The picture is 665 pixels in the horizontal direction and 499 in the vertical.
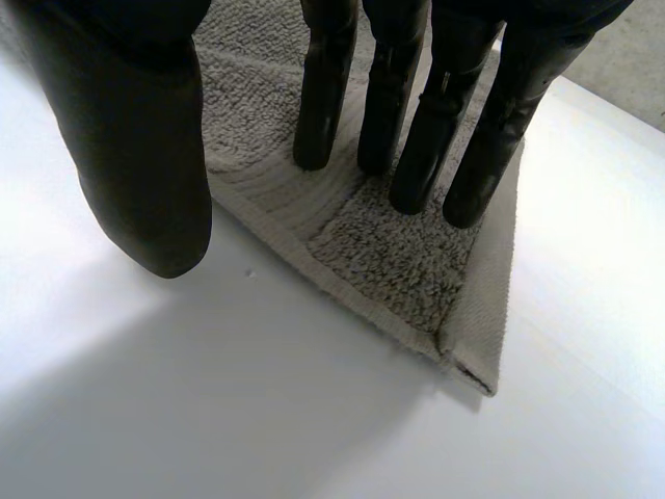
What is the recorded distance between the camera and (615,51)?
0.518 m

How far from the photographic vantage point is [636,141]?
45.1 centimetres
